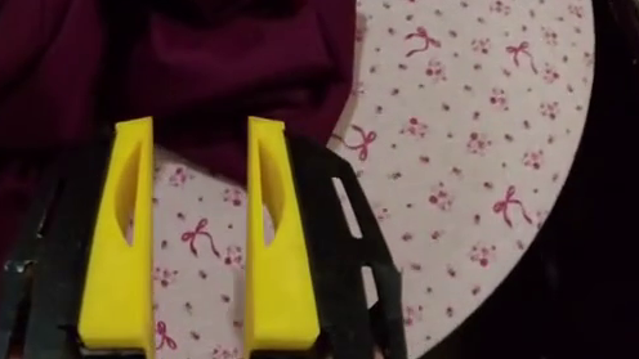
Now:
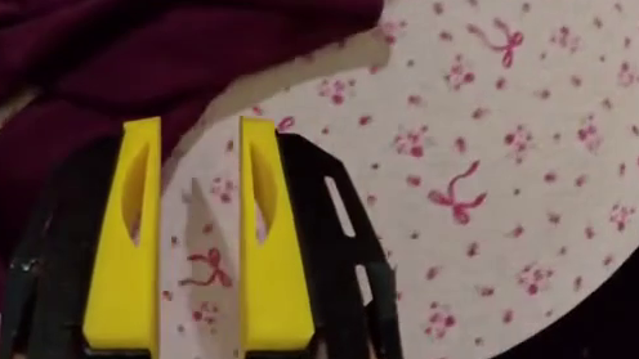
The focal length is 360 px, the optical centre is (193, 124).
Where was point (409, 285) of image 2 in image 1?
hidden
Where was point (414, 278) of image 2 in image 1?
hidden
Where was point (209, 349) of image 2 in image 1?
out of view
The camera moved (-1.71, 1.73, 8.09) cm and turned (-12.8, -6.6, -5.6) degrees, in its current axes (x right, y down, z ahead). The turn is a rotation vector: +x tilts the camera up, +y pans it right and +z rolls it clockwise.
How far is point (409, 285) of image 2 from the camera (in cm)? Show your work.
In image 1: hidden, so can't triangulate
Depth by eye ≈ 15.0 cm
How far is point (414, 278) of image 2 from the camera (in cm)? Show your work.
In image 1: hidden, so can't triangulate
Depth by eye ≈ 14.9 cm
